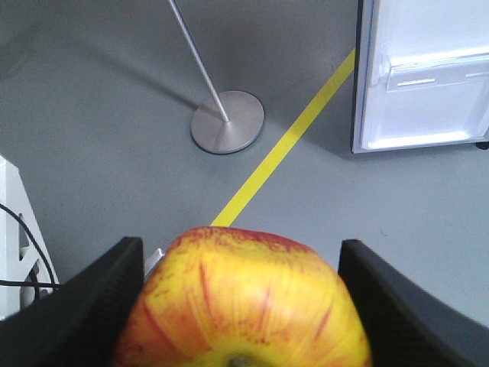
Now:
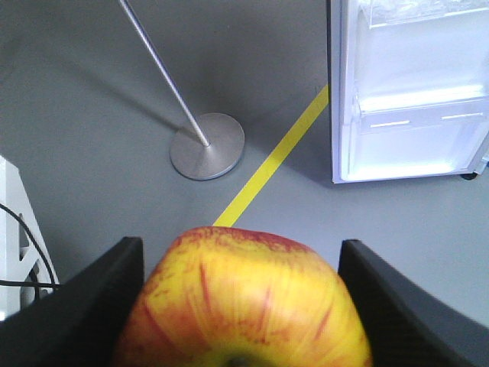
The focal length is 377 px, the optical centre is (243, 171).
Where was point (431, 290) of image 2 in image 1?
[450, 251]
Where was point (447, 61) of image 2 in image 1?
[472, 19]
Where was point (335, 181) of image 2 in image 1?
[354, 151]
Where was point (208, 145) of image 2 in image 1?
[228, 121]
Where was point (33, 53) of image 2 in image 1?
[50, 38]
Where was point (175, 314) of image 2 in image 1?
moved
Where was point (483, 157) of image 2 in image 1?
out of view
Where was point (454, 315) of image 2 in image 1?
on the gripper
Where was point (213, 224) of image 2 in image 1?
[235, 195]
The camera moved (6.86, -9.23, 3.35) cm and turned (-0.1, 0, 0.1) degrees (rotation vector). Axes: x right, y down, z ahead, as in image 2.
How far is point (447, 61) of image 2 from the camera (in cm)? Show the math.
Same point in image 1: (472, 19)
Lens distortion: small
Corrected for the turn = (472, 19) rotated by (0.1, 0, -0.1) degrees = (472, 18)
Disparity in y = 18 - 61 = -43 px
Pixels from centre = 18 - 171 = -153 px
Depth = (focal length × move down - pixels from centre × move ahead) / disparity = (377 × (-9.23) - (-153) × 3.35) / (-43) = (-3479.71 - (-512.55)) / (-43) = -2967.16 / (-43) = 69.0 cm
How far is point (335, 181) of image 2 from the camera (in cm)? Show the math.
Same point in image 1: (354, 151)
Lens distortion: small
Corrected for the turn = (354, 151) rotated by (0.1, 0, -0.1) degrees = (354, 150)
Disparity in y = 150 - 181 = -31 px
Pixels from centre = 150 - 171 = -21 px
Depth = (focal length × move down - pixels from centre × move ahead) / disparity = (377 × (-9.23) - (-21) × 3.35) / (-31) = (-3479.71 - (-70.35)) / (-31) = -3409.36 / (-31) = 110.0 cm
